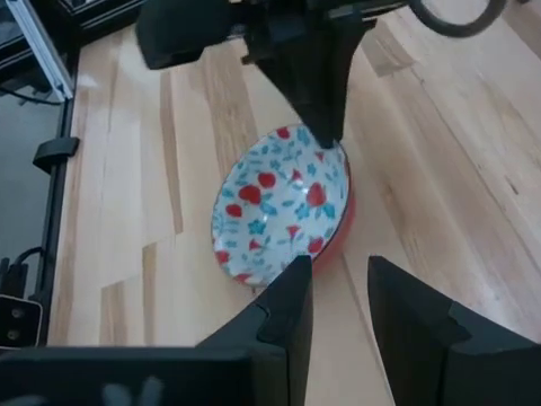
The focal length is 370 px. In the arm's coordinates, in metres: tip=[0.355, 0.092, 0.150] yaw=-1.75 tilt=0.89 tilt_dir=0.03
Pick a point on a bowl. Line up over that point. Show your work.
Bowl: at (282, 218)
Where the gripper would land: (381, 345)
Gap right in the picture ≈ -0.064 m
Gap up in the picture ≈ 0.092 m
Picture right, in the arm's axes = (cos(yaw), sin(yaw)) = (cos(-1.75), sin(-1.75)) = (-0.178, -0.984)
Picture up, in the arm's axes = (-sin(yaw), cos(yaw)) = (0.984, -0.178)
Move = gap right × picture right + gap up × picture up = -0.064 × (-0.178, -0.984) + 0.092 × (0.984, -0.178) = (0.102, 0.047) m
Goal = tip + move = (0.355, 0.092) + (0.102, 0.047) = (0.457, 0.139) m
Distance to move = √(0.102² + 0.047²) = 0.112 m
Already lined up (within 0.02 m)? 0.112 ≥ 0.02, so no
